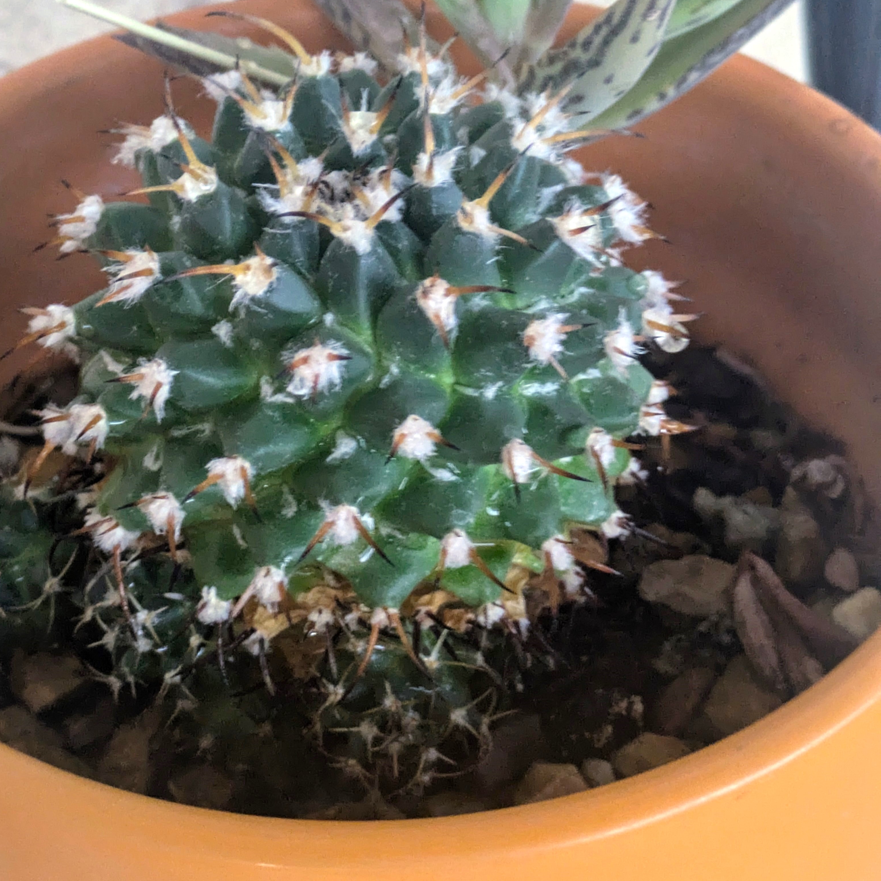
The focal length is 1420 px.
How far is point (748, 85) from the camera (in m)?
0.24
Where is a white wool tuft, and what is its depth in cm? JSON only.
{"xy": [315, 371], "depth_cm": 15.9}
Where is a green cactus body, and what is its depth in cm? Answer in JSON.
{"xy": [341, 403], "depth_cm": 16.6}
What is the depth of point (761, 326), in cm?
23.9
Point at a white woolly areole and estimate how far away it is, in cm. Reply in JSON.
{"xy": [626, 211], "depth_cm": 18.7}
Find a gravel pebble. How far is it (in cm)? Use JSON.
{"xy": [688, 584], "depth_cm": 21.2}
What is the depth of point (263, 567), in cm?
17.1
